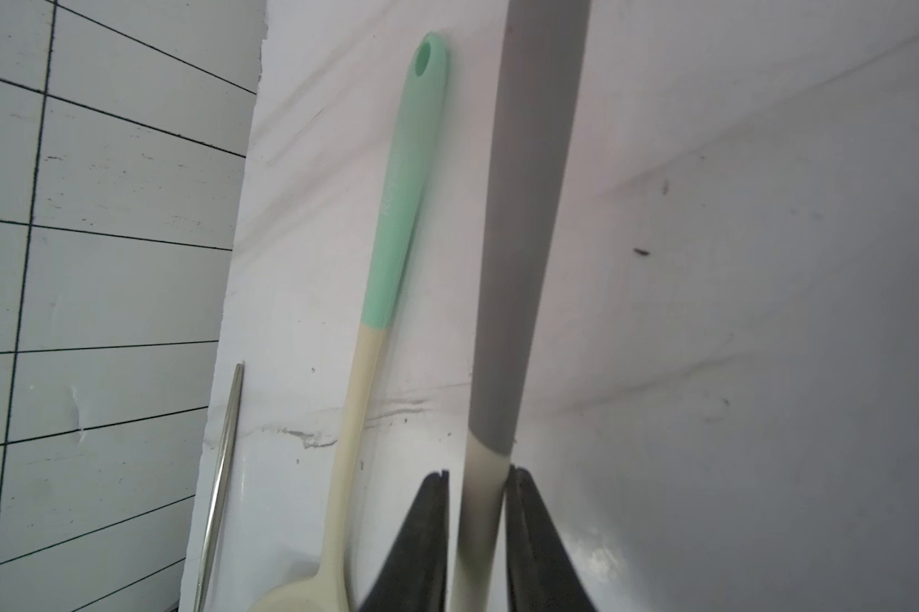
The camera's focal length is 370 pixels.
in-plane offset from the gripper's centerline to the mint handle at pixel x=410, y=188 = Left 1.1 in / up 2.0 in
measured fingertip distance to the thin metal rod at pixel x=224, y=465 = 9.2 in
depth reading for the mint handle at pixel x=410, y=188 = 6.1 in
